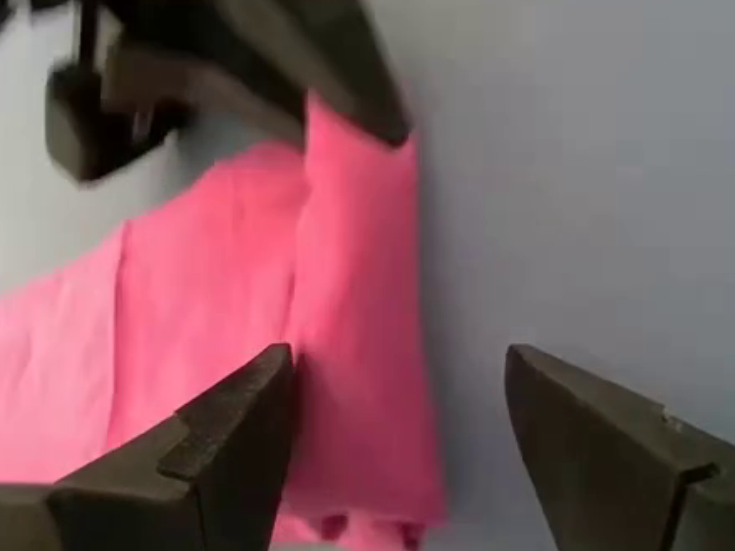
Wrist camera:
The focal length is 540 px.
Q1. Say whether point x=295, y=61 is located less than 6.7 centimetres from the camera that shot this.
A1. no

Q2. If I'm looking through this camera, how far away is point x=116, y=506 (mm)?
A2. around 41 millimetres

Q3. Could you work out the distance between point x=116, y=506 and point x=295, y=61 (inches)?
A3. around 5.3 inches

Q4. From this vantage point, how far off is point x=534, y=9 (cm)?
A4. around 15.0 centimetres

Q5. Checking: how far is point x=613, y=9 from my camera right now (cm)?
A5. around 13.6 centimetres

